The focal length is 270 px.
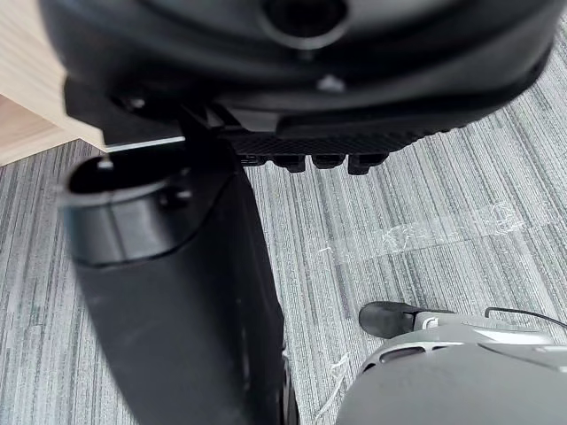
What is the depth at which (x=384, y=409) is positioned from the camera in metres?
0.184

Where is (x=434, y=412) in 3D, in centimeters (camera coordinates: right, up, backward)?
(9.0, -12.1, -16.5)

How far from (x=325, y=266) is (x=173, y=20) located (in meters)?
0.642

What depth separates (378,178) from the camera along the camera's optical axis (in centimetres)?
67.5

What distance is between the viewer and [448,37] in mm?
40

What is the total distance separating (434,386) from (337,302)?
0.447 meters

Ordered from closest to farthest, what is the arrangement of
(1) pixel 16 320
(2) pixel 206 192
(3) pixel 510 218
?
(2) pixel 206 192 < (3) pixel 510 218 < (1) pixel 16 320

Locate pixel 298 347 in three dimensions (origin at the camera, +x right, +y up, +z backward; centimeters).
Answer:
(2.0, -30.3, -62.5)

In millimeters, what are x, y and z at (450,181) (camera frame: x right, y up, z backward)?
(379, 85, -628)

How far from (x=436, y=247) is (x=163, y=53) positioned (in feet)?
2.184

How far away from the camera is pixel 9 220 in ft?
3.170

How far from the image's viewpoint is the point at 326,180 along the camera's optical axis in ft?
2.327

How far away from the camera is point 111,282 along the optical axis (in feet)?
0.139

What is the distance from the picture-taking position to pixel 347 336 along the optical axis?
1.983ft

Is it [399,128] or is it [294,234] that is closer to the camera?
[399,128]

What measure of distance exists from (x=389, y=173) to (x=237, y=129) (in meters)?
0.672

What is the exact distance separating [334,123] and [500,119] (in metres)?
0.798

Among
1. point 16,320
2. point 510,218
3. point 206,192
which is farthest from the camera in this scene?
point 16,320

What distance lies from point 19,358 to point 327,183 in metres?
1.072

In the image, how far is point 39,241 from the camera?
35.23 inches

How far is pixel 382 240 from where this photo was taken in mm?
634

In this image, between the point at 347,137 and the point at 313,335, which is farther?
the point at 313,335

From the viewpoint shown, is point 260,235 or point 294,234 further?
point 294,234
